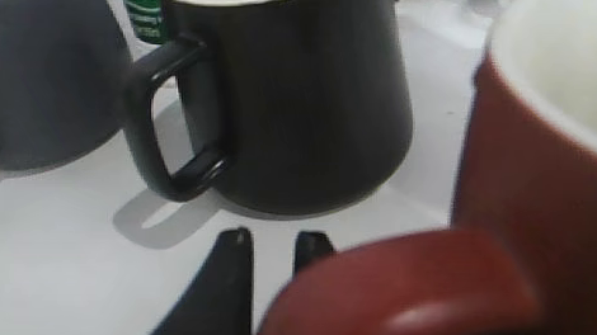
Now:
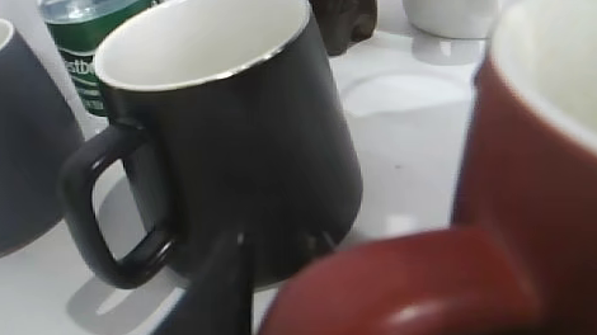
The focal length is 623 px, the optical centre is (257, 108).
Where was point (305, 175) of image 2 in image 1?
[359, 107]
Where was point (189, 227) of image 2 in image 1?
[239, 149]
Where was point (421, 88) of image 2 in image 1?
[476, 39]
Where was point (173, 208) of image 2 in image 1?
[225, 129]
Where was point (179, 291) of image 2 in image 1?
[223, 214]
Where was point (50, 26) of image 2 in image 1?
out of view
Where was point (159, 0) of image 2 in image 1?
out of view
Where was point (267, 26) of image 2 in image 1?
out of view
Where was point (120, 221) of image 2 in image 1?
[165, 145]
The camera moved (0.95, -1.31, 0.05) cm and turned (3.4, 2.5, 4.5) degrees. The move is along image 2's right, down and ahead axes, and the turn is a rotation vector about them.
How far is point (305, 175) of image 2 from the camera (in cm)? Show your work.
Match in image 1: (359, 107)
Lens distortion: small
With the camera's turn undone = (359, 107) rotated by (-3.4, -2.5, -4.5) degrees = (332, 137)
Parallax in y = 137 − 175 = -38 px
Pixels from centre = 137 − 108 = 29 px
Depth = (focal length × move down − pixels from centre × move ahead) / parallax = (623 × (-1.31) − 29 × 0.05) / (-38) = (-816.13 − 1.45) / (-38) = -817.58 / (-38) = 21.5 cm
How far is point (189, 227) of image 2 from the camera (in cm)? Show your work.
Match in image 1: (239, 149)
Lens distortion: small
With the camera's turn undone = (239, 149) rotated by (-3.4, -2.5, -4.5) degrees = (216, 189)
Parallax in y = 189 − 227 = -38 px
Pixels from centre = 189 − 108 = 81 px
Depth = (focal length × move down − pixels from centre × move ahead) / parallax = (623 × (-1.31) − 81 × 0.05) / (-38) = (-816.13 − 4.05) / (-38) = -820.18 / (-38) = 21.6 cm
